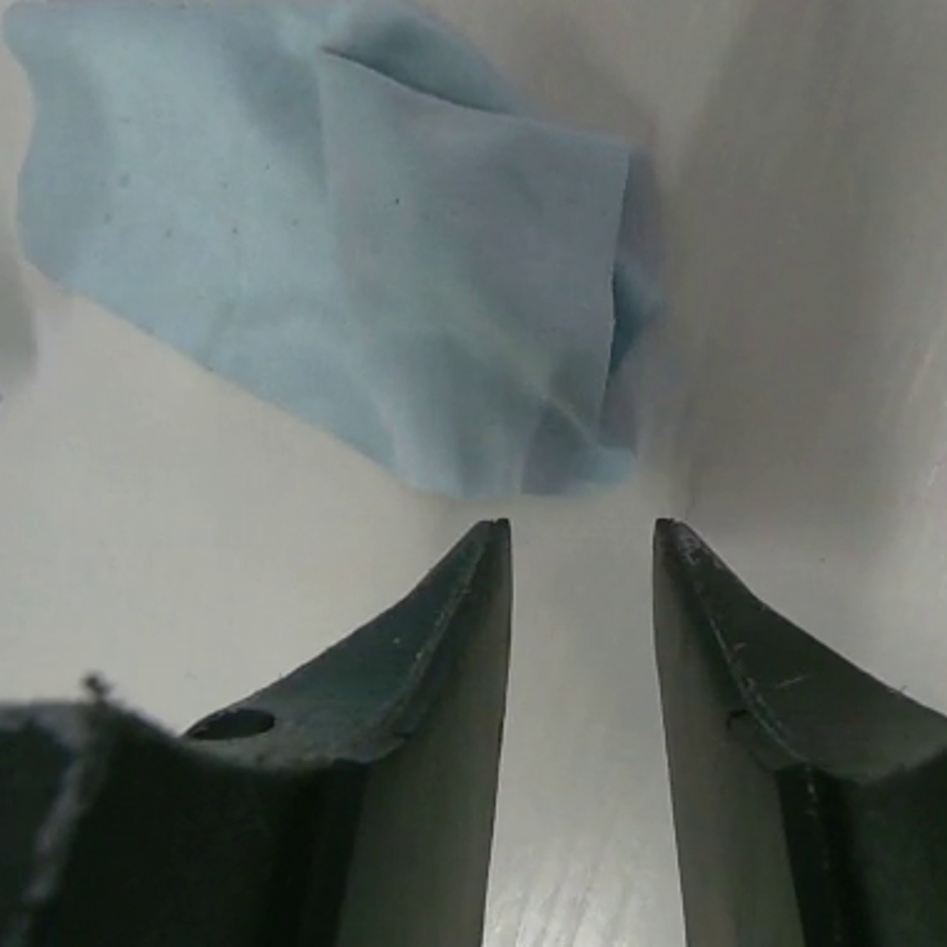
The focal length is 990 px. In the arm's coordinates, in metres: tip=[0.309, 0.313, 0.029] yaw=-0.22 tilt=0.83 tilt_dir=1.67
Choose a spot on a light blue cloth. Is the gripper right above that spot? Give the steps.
Light blue cloth: at (302, 185)
Where the gripper would land: (616, 507)
Error right in the picture ≈ -0.051 m
Error up in the picture ≈ 0.055 m
Picture right, in the arm's axes = (cos(yaw), sin(yaw)) = (cos(-0.22), sin(-0.22)) = (0.976, -0.218)
Picture up, in the arm's axes = (-sin(yaw), cos(yaw)) = (0.218, 0.976)
Move = error right × picture right + error up × picture up = -0.051 × (0.976, -0.218) + 0.055 × (0.218, 0.976) = (-0.038, 0.065) m
Target = tip + move = (0.309, 0.313) + (-0.038, 0.065) = (0.271, 0.378) m
Distance to move = √((-0.038)² + 0.065²) = 0.075 m
Lined up (within 0.02 m)? 0.075 ≥ 0.02, so no
